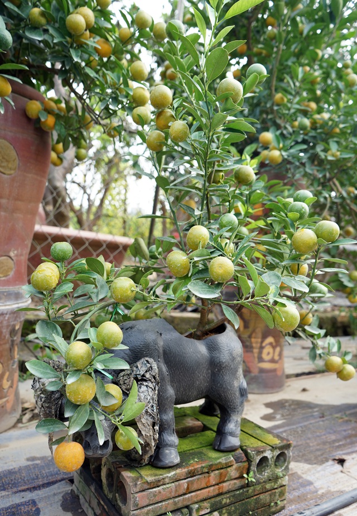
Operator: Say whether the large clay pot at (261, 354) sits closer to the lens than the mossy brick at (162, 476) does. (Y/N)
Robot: N
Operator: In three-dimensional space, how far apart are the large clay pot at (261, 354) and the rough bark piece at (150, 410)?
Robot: 75.6 centimetres
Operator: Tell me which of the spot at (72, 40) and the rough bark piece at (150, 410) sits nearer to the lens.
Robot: The rough bark piece at (150, 410)
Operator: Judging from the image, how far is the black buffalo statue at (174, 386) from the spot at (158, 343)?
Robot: 7.8 centimetres
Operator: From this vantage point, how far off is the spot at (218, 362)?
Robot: 89.1 centimetres
